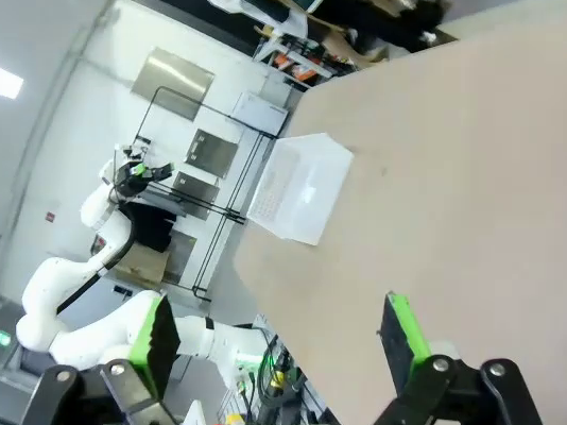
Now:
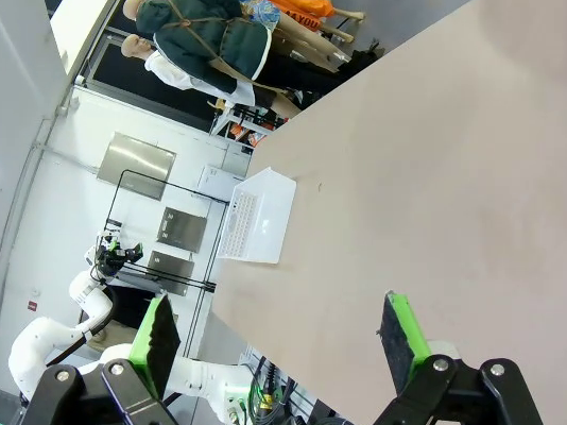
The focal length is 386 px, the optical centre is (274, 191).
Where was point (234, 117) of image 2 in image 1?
[280, 46]
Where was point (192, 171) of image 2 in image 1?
[230, 95]
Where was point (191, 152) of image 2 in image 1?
[231, 75]
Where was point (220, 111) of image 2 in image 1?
[266, 37]
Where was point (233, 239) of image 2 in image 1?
[267, 198]
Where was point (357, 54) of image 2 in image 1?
[422, 3]
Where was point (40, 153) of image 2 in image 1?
[75, 63]
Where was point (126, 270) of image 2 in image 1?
[151, 189]
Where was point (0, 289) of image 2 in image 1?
[19, 198]
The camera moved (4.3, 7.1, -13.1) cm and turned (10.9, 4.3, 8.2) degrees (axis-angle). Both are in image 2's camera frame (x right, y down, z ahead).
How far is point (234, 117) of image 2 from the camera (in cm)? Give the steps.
Match in image 1: (280, 46)
Lens distortion: too large to triangulate
Depth by eye ≈ 329.0 cm
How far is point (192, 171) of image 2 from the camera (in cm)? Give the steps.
Match in image 1: (230, 95)
Lens distortion: small
With the camera's turn undone = (230, 95) rotated by (-10.9, -4.3, -8.2) degrees = (194, 179)
Disparity in y = 179 - 171 = 8 px, too small to triangulate
Depth by eye ≈ 438.1 cm
